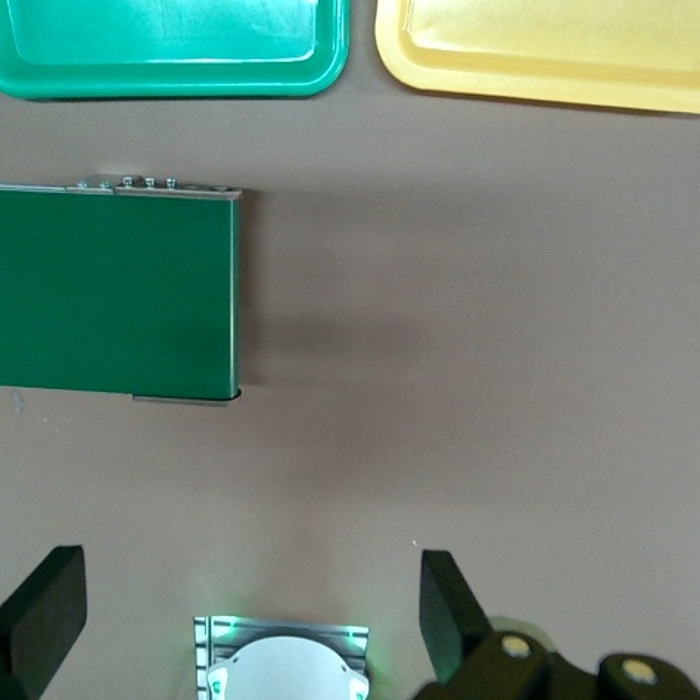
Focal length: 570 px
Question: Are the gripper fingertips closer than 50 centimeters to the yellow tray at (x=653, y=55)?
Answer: yep

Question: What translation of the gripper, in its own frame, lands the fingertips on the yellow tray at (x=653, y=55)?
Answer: 25.4 centimeters to the right, then 23.6 centimeters up, then 24.3 centimeters forward

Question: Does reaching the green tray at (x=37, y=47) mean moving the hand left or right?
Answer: left

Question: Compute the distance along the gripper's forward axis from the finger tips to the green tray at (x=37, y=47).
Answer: 26.6 centimeters

